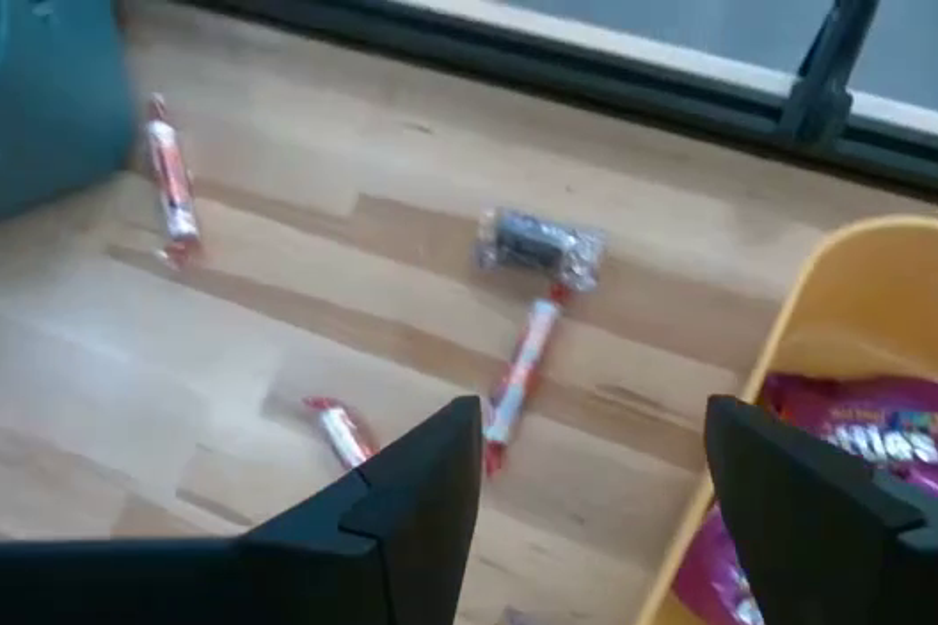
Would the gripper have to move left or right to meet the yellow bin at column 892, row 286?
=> right
